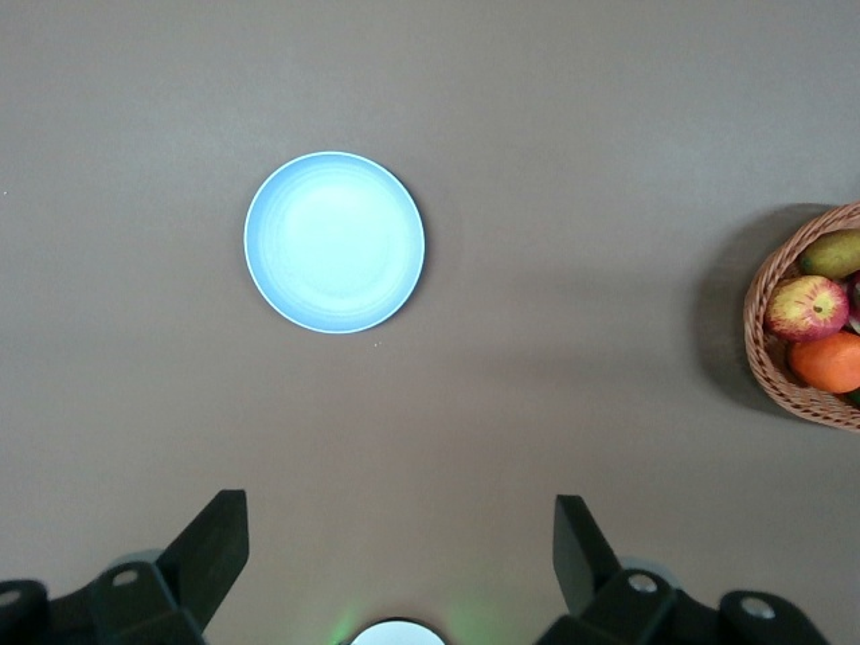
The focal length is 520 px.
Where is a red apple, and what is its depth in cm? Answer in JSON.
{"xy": [806, 307], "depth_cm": 52.8}
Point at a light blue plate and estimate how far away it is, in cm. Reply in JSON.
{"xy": [335, 242], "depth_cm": 59.1}
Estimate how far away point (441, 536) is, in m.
0.682
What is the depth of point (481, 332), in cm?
61.9
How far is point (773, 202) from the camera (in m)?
0.581
